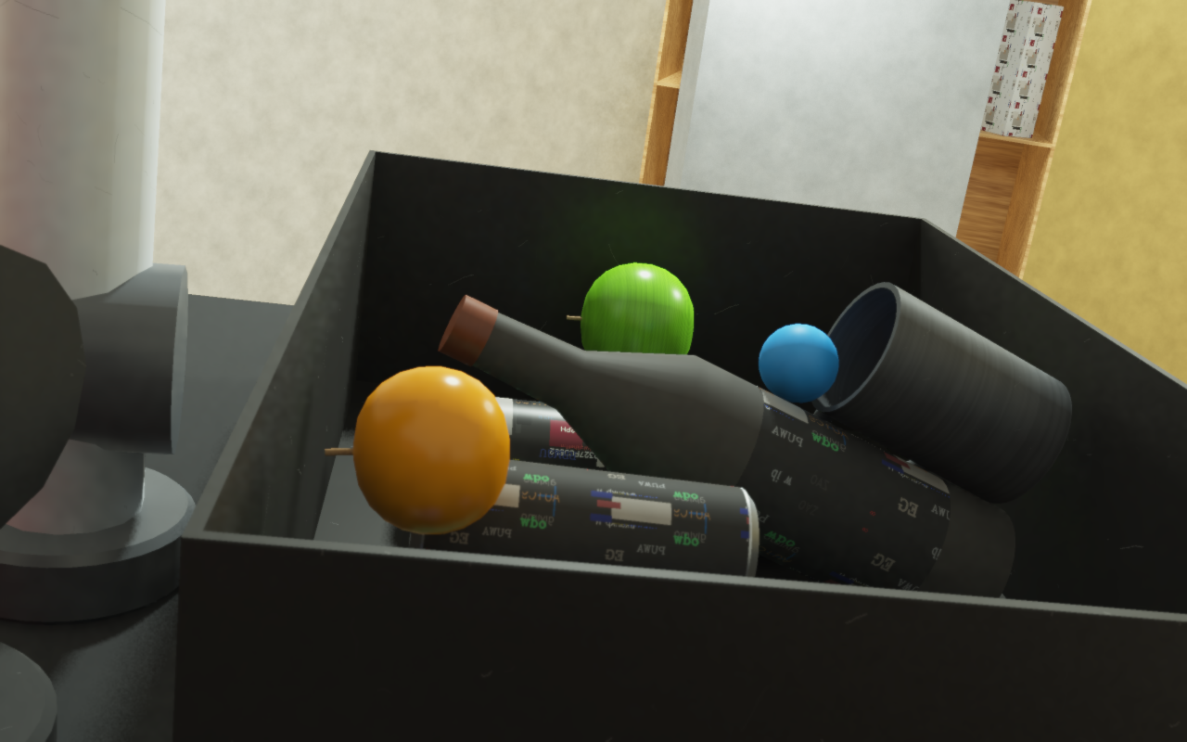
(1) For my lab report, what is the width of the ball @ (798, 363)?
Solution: 39 millimetres wide.
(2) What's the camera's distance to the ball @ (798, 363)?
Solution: That's 630 millimetres.
